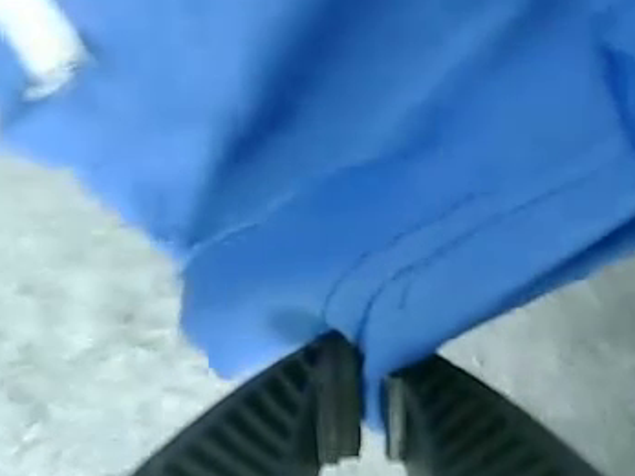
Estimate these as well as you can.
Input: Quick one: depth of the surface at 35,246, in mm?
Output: 233
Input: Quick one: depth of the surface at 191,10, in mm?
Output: 188
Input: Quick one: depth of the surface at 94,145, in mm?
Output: 203
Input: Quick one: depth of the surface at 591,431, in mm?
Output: 233
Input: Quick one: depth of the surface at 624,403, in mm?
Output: 228
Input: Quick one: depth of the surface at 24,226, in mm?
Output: 232
